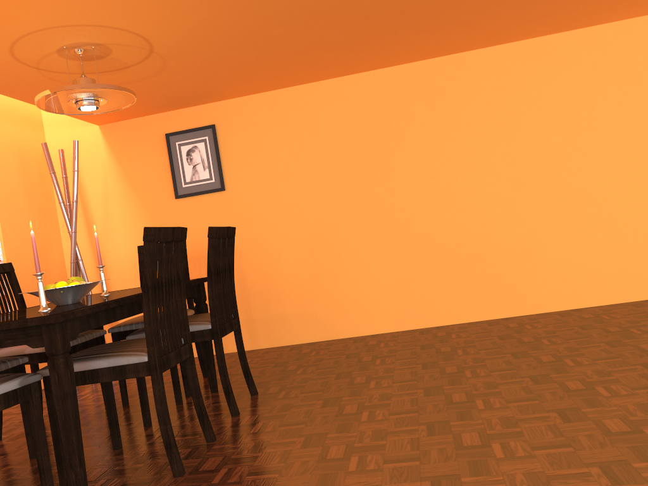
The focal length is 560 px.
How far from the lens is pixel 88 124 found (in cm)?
398

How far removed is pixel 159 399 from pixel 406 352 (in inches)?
62.1

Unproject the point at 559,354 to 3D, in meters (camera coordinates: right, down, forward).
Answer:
(1.06, 0.50, 2.53)

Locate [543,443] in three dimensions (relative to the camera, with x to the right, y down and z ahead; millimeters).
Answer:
(628, 573, 1606)

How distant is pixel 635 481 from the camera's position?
4.31 ft

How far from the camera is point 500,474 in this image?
4.77ft

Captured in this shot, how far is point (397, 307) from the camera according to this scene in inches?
145

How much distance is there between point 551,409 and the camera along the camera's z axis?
1.86 m

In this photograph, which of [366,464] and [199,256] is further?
[199,256]

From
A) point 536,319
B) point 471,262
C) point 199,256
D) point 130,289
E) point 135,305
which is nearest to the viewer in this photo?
point 135,305

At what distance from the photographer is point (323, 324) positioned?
377 centimetres

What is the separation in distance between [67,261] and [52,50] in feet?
6.22

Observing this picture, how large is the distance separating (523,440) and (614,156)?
2.44 m

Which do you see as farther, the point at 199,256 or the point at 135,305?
the point at 199,256

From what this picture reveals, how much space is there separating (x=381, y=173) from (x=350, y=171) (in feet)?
0.67

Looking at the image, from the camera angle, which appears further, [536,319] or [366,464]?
[536,319]

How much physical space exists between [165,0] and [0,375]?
1513mm

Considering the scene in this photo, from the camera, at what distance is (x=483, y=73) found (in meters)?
3.56

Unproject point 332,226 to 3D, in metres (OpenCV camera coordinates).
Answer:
(0.06, -0.11, 3.74)

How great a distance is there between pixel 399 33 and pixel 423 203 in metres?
1.09

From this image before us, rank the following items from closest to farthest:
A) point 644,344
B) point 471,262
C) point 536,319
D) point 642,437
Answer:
point 642,437 → point 644,344 → point 536,319 → point 471,262

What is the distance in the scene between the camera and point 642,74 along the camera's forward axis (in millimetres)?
3416

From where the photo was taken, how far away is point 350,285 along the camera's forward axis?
12.2ft
